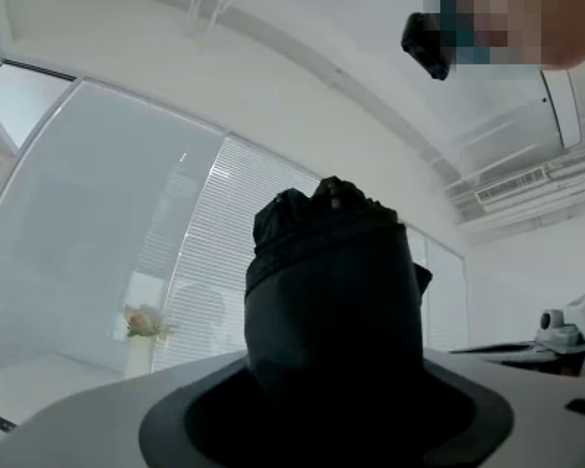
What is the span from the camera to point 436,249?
230.9 centimetres

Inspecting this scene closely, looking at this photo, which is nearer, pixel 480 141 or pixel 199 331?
pixel 199 331

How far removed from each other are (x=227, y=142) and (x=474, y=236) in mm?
3710

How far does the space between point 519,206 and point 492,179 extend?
0.637 metres

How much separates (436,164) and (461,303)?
6.743ft

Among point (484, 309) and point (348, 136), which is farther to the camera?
point (484, 309)

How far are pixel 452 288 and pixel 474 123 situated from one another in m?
2.059

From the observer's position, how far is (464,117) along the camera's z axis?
185.0 cm

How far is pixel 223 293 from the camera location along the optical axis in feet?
3.781

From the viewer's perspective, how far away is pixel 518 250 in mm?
2185

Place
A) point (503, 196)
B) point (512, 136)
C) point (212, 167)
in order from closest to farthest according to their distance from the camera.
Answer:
point (212, 167) → point (512, 136) → point (503, 196)

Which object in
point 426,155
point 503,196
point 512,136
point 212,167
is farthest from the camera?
point 426,155

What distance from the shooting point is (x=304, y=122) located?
1778 mm

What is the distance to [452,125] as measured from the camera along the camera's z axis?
1988mm

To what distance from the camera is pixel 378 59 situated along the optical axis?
163.2 cm

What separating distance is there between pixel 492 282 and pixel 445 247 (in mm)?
1048

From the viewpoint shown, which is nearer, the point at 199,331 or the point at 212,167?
the point at 199,331

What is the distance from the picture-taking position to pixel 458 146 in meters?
2.215

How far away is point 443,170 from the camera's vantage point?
2.812 metres

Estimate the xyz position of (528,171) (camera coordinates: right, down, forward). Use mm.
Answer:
(2711, -811, 1671)

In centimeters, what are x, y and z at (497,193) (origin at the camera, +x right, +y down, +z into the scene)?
(261.6, -58.2, 210.2)

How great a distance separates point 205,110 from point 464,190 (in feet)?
11.775

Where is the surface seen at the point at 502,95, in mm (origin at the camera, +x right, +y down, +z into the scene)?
(2033, -1482, 1430)
